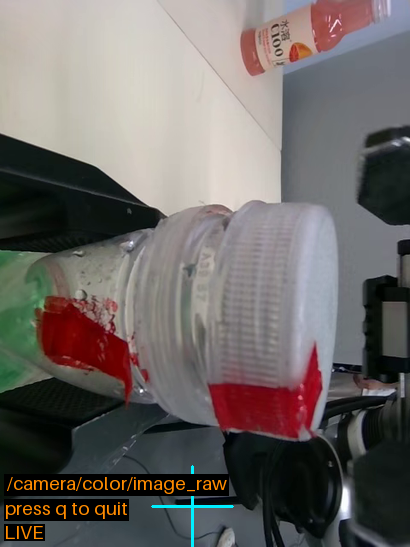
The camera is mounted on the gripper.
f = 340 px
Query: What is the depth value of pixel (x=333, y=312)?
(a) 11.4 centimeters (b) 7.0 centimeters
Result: (b)
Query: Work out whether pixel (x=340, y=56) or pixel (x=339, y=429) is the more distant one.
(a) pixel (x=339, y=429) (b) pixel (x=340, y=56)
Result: (b)
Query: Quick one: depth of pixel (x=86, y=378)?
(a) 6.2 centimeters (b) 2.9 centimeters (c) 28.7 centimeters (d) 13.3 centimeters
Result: (a)
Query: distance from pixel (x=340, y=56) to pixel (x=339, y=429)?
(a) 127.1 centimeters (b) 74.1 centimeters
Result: (b)
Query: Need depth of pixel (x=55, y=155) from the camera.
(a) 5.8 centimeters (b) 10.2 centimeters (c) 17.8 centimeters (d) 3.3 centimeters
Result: (a)
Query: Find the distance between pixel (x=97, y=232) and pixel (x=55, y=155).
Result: 1.5 centimeters.
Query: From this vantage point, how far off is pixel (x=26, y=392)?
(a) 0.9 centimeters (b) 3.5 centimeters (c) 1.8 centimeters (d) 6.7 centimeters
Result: (d)
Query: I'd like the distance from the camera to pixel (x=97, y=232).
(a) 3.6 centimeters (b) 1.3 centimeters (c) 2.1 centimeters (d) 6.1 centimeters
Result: (d)
